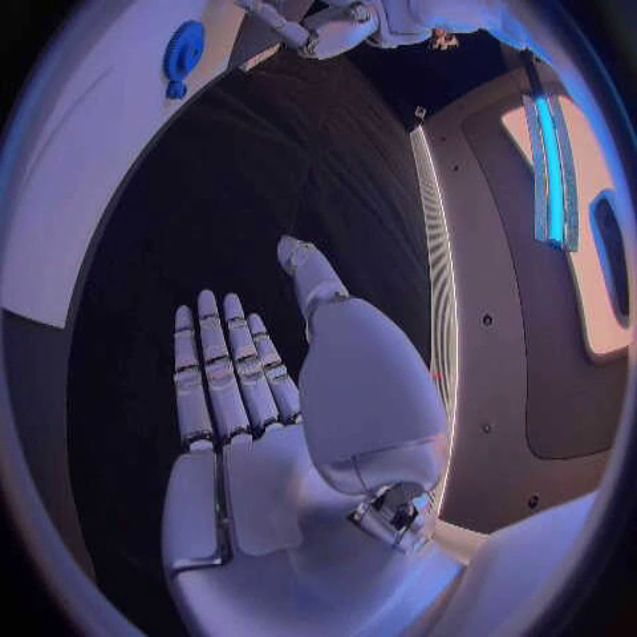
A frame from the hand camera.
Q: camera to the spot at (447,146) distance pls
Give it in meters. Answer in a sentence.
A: The camera is separated from the spot at (447,146) by 1.41 m.
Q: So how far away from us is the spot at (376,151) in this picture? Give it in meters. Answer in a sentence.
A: Seen from the camera, the spot at (376,151) lies at a depth of 1.16 m.
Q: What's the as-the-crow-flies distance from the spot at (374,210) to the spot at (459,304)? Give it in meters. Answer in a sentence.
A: The spot at (459,304) lies at a distance from the spot at (374,210) of about 1.09 m.
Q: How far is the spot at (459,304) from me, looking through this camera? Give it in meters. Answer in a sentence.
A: From the viewpoint of this photo, the spot at (459,304) is 1.33 m away.
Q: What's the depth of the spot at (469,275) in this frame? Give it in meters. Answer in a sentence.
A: The depth of the spot at (469,275) is 1.27 m.
